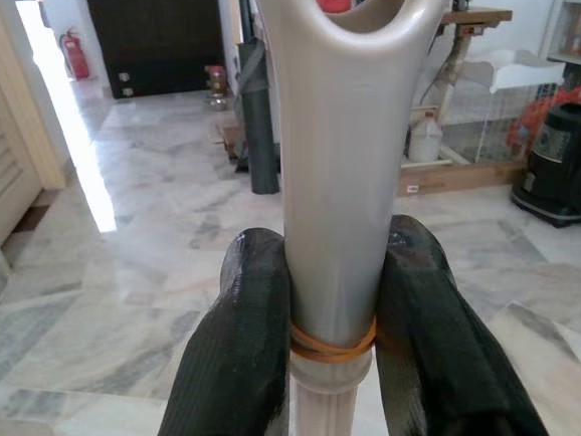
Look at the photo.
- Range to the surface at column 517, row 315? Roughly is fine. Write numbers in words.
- One hundred sixteen centimetres.
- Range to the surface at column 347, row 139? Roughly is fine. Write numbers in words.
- Six centimetres.
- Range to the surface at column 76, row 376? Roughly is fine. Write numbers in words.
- One hundred six centimetres.
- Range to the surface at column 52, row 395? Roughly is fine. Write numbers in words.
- One hundred one centimetres.
